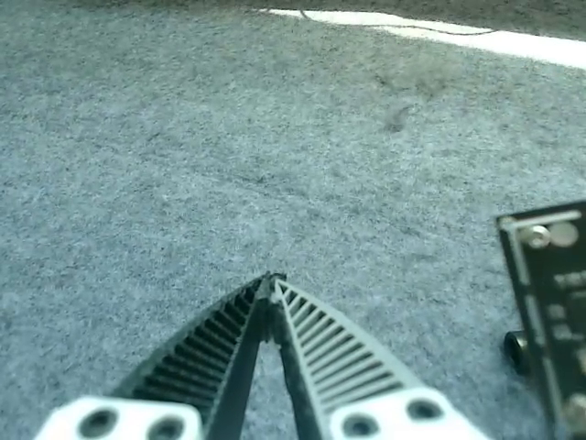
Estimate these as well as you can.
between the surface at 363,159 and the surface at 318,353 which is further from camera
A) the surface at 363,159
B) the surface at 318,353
A
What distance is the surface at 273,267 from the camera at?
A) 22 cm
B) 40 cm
A
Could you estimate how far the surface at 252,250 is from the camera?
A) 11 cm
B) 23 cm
B
